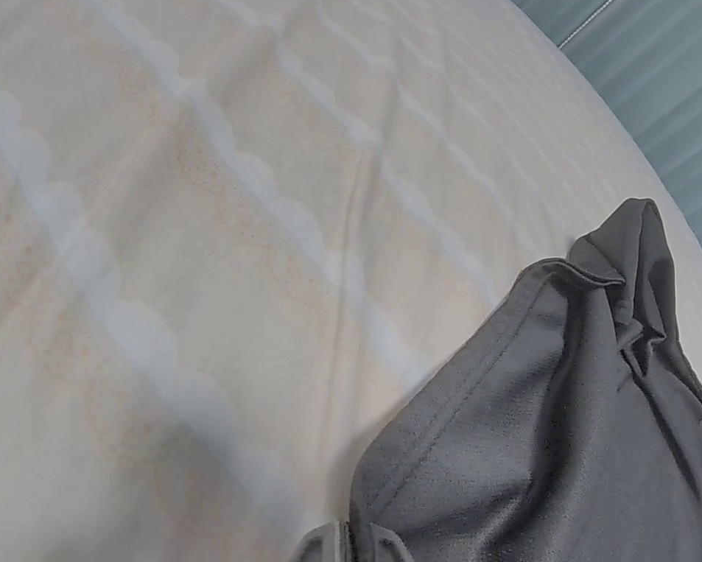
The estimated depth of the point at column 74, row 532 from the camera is 7 cm.
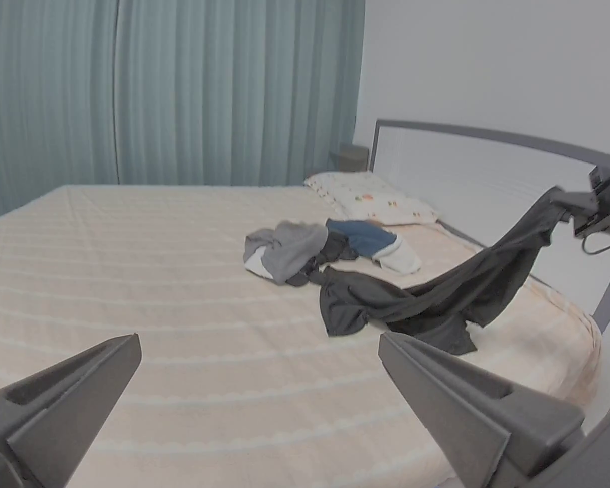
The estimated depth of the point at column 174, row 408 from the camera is 31 cm.
